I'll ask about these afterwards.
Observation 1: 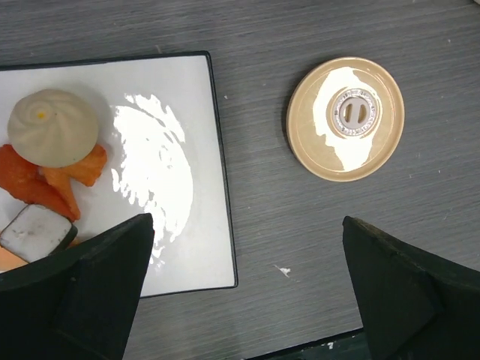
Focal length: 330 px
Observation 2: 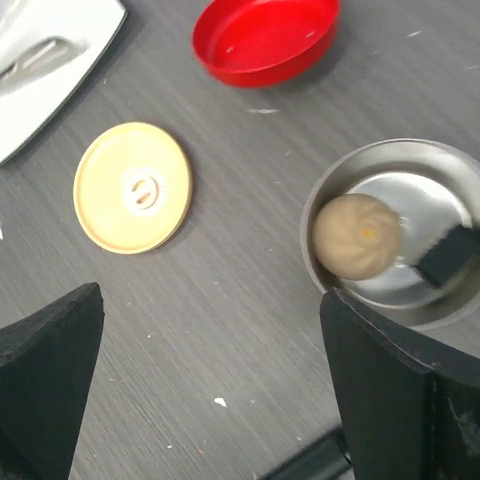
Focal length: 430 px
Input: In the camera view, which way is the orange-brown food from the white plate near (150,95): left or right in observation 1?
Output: left
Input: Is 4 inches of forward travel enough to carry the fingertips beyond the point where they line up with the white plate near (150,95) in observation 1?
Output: no
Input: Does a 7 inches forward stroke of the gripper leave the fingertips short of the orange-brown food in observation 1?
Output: no
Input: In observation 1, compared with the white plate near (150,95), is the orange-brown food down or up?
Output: down
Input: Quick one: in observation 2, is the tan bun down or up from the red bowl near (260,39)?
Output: down
